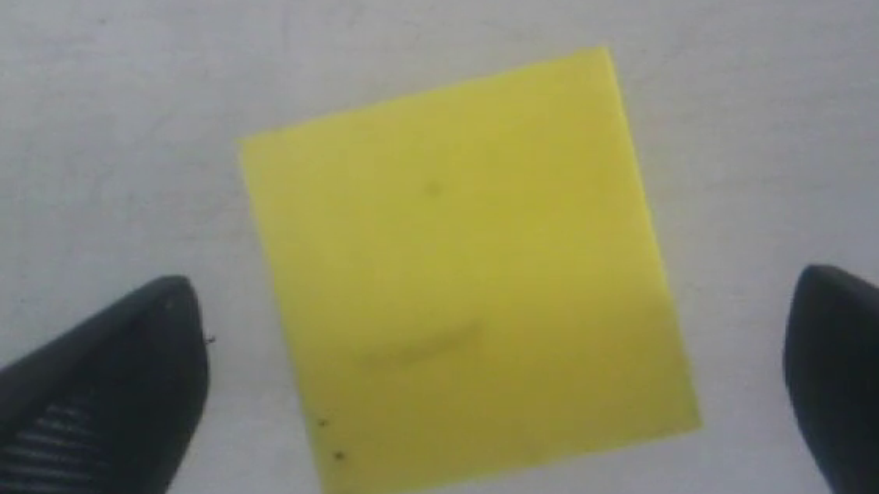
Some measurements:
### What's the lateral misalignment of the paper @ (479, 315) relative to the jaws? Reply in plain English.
Roughly 0.1 cm left for the paper @ (479, 315).

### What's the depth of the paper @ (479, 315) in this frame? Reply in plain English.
Looks like 11.2 cm.

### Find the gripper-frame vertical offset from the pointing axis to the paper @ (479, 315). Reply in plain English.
Looks like 1.2 cm up.

